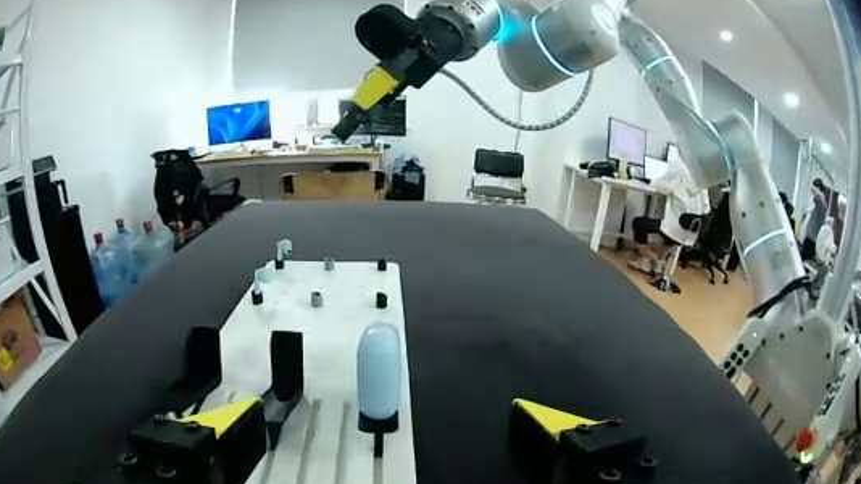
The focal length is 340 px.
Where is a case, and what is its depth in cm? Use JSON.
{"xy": [379, 370], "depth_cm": 16.5}
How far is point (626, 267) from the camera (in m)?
2.281
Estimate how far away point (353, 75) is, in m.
2.465
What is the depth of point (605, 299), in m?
0.347
